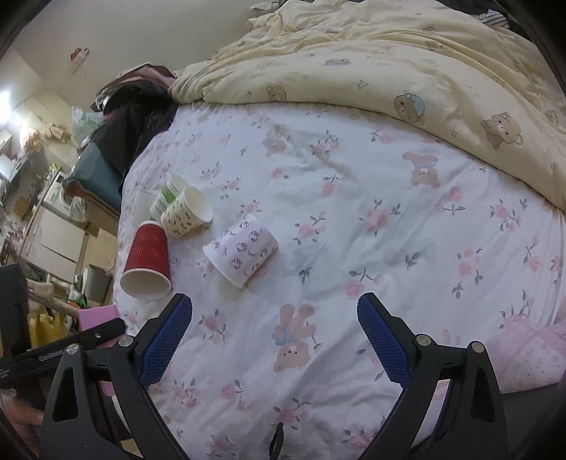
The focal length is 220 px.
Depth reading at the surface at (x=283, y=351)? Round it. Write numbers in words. twenty-two centimetres
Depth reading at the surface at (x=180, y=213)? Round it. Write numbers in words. thirty-two centimetres
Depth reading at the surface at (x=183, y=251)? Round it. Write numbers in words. thirty-six centimetres
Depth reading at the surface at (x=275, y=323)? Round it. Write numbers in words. twenty-four centimetres
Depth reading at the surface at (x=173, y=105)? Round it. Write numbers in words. eighty-five centimetres
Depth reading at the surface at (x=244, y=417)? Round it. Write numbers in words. eighteen centimetres
